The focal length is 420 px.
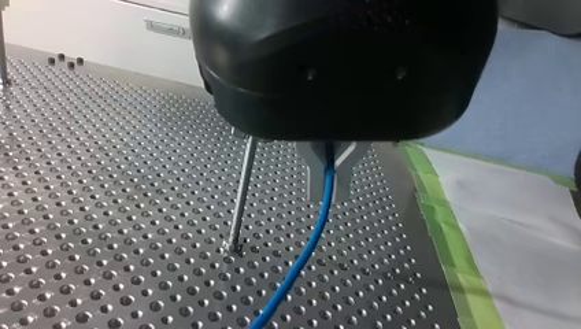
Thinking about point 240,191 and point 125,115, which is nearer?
point 240,191

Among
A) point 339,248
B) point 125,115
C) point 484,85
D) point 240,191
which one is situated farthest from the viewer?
point 484,85

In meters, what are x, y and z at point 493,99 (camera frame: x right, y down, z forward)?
(0.445, -0.175, 0.937)

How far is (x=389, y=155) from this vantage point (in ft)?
2.06

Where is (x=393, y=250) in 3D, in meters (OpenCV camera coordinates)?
(0.097, 0.072, 0.410)

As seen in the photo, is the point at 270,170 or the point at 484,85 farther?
the point at 484,85

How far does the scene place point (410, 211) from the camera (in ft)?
1.60

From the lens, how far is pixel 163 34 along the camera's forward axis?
1.10 m

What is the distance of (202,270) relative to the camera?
32.9cm

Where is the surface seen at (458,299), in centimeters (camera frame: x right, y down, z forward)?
(14.3, 10.7, 36.8)

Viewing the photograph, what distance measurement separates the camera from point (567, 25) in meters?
1.04

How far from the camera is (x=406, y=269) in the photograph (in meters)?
0.39

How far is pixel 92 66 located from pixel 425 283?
23.47 inches

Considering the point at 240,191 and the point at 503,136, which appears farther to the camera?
the point at 503,136

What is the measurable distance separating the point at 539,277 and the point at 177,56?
0.98 meters

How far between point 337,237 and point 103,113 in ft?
1.11

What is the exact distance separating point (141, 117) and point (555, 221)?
59.5 cm

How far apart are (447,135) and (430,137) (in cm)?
3.7

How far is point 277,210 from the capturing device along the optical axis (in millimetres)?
425

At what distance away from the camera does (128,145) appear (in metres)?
0.47

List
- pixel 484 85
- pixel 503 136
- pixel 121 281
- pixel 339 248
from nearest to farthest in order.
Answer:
pixel 121 281, pixel 339 248, pixel 503 136, pixel 484 85

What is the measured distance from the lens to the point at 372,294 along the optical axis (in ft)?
1.14

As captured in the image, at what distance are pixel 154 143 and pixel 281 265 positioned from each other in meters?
0.24
